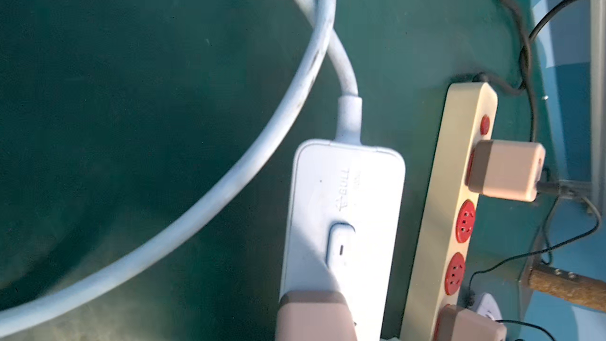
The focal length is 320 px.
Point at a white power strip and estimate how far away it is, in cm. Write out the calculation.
Location: (348, 179)
Opposite edges: (285, 244), (391, 260)
Span in the image = √((391 - 285)² + (260 - 244)²) = 107 px
Actual span ≈ 3.6 cm
Depth = focal length × actual span / span in the image = 320 × 3.6 / 107 = 10.8 cm
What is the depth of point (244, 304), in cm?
16.1
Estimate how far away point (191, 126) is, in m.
0.128
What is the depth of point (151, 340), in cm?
13.1
